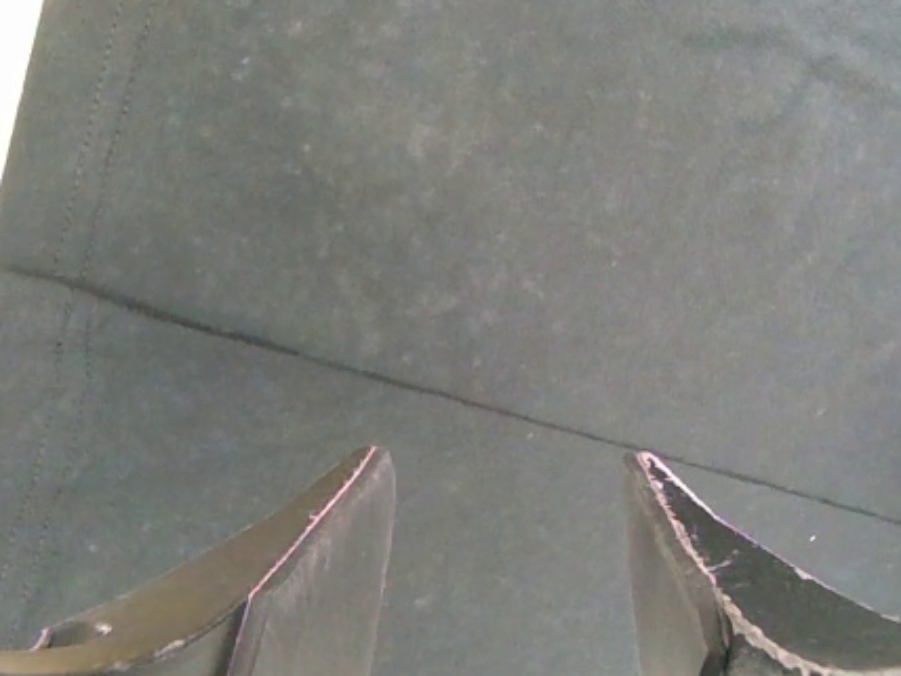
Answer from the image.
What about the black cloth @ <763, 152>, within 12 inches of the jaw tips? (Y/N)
Y.
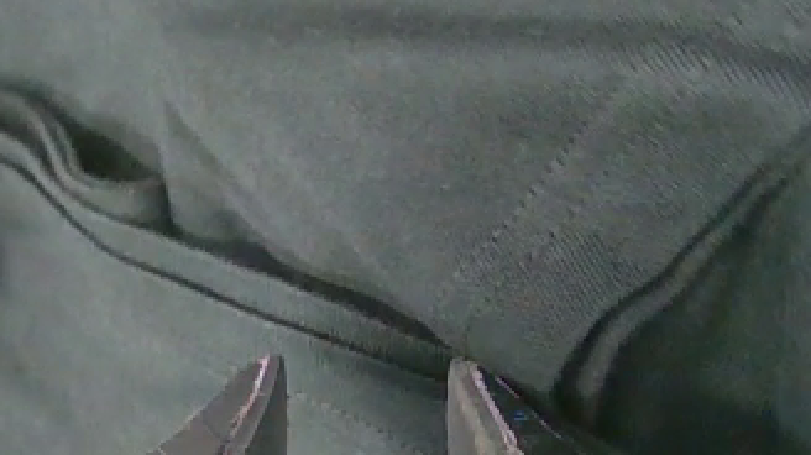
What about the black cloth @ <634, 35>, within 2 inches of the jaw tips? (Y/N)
N.
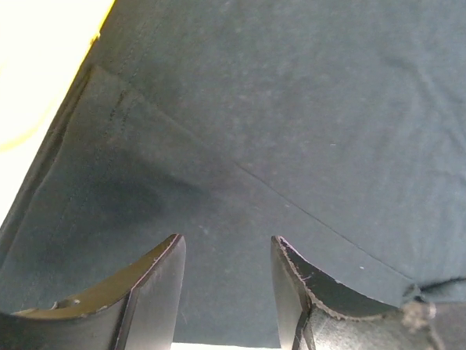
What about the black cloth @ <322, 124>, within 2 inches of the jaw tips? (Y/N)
N.
